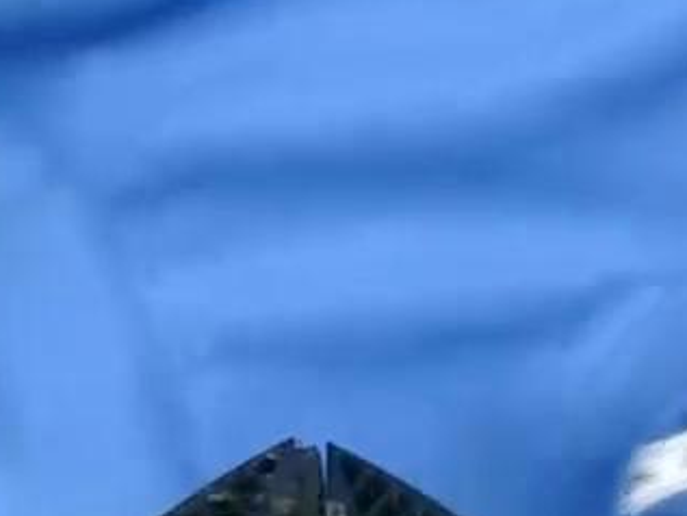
What's the camera depth reading for pixel (341, 217) (cm)?
=> Roughly 18.2 cm.
If I'm looking through this camera, how far away is pixel (109, 501) (cm)?
=> Its depth is about 19.1 cm.
Report the point-to-point distance between pixel (493, 313) and pixel (131, 29). (Unit: cm)
=> Roughly 8.2 cm.
distance camera pixel (586, 222)
(Unit: cm)
=> Depth: 18.6 cm.
depth from camera for pixel (508, 272)
(Unit: cm)
=> Maybe 18.6 cm.
I want to know how far pixel (493, 313) is from the camera. (Unit: cm)
=> Maybe 18.8 cm.
Distance of pixel (230, 66) from the lens (cm)?
=> 17.3 cm from the camera.
What's the depth of pixel (131, 29) in this frame (cm)?
=> About 16.9 cm.
